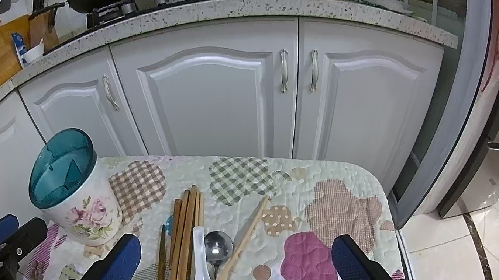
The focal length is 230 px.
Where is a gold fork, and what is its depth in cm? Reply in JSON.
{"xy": [161, 265], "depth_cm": 26.1}
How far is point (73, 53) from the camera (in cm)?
40.4
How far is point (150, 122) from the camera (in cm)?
59.1
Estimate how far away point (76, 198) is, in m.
0.220
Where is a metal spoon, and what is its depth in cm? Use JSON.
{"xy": [218, 246], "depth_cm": 25.7}
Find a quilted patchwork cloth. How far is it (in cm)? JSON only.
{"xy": [308, 261], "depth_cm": 24.8}
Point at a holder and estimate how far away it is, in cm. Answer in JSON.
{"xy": [90, 217], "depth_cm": 24.8}
